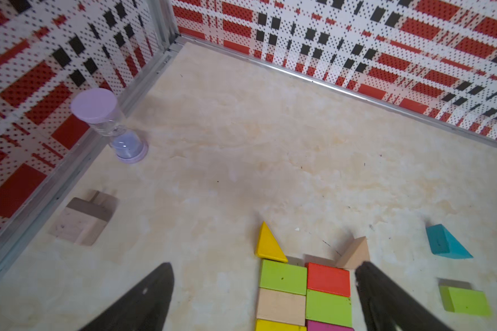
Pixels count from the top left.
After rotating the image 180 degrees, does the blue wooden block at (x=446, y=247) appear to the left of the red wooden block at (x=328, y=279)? Yes
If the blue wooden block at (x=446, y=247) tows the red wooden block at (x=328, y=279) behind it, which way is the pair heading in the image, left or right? Right
